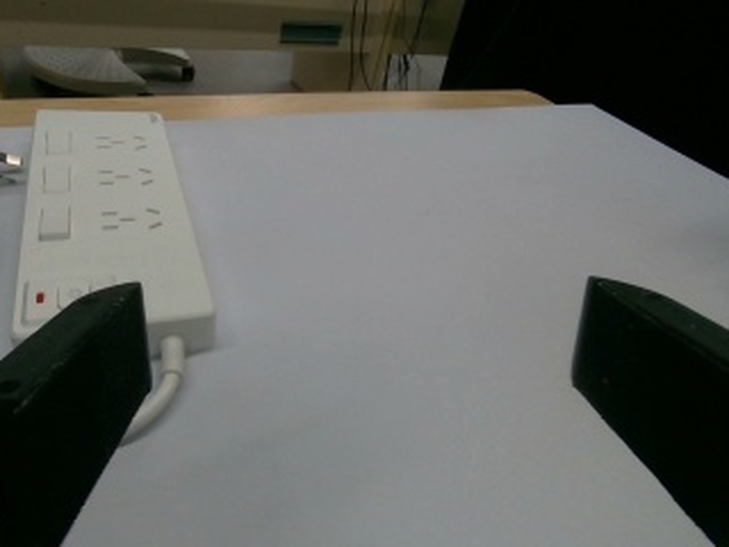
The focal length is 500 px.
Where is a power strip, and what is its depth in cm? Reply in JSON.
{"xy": [105, 231], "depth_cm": 26.1}
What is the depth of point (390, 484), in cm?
20.9
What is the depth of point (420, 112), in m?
0.543
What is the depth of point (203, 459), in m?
0.203
